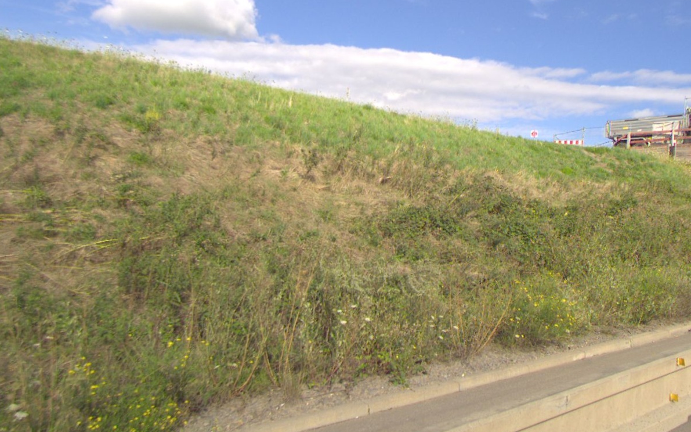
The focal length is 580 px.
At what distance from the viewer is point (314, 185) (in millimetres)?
13446

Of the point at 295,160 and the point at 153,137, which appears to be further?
the point at 295,160

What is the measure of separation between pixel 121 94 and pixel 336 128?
6.29m

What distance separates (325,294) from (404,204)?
25.7 feet

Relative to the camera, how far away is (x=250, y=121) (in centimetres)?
1629

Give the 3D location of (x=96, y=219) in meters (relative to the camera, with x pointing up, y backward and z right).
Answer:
(-0.05, -8.43, -3.46)

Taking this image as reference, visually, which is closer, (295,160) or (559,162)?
(295,160)

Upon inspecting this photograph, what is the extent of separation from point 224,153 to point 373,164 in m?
3.72

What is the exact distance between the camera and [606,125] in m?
41.3

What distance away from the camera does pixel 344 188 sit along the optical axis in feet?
46.1

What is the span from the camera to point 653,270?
8.60 meters

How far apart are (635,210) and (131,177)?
13621mm

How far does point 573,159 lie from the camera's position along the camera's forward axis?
2709 cm

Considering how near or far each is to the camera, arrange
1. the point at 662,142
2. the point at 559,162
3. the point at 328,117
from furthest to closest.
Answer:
the point at 662,142 > the point at 559,162 > the point at 328,117

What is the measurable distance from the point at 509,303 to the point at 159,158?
325 inches

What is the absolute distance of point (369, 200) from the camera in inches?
535

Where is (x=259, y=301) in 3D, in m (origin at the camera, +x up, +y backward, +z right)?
(-0.88, -6.28, -0.91)

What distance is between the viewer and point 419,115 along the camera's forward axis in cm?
2440

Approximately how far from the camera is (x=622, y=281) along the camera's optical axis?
24.7 feet

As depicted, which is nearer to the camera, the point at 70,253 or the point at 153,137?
the point at 70,253

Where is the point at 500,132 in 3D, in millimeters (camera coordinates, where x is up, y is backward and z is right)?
(3955, -27783, 7684)

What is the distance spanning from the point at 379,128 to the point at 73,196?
12.4m

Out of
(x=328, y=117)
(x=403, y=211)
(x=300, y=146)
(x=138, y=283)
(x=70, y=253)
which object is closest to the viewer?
(x=138, y=283)
